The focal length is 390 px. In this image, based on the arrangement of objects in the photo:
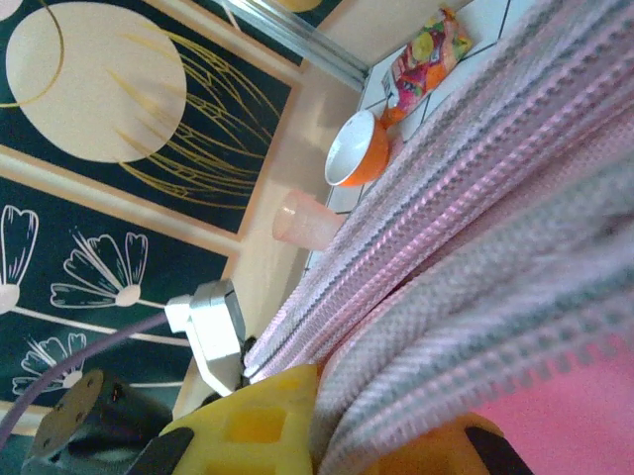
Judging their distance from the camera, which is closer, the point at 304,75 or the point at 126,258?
the point at 126,258

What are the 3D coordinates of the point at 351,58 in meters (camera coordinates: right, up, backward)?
(0.069, 0.366, -0.779)

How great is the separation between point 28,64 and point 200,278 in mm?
409

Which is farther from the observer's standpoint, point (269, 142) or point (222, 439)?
point (269, 142)

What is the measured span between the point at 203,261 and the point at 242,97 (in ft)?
1.006

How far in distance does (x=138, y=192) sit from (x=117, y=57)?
216mm

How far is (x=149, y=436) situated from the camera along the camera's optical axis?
0.244 meters

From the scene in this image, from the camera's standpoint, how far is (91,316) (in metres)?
0.608

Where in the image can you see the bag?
(555, 416)

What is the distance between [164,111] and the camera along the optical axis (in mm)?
655

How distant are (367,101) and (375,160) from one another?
21.6 centimetres

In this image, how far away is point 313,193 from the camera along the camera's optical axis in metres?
0.772

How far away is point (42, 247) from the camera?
1.896ft

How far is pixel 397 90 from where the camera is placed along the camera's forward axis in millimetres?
543

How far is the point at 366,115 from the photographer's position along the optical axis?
55.4 cm

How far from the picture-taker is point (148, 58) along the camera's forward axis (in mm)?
641

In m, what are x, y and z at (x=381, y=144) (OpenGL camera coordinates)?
(0.088, 0.131, -0.531)

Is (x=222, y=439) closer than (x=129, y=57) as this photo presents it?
Yes
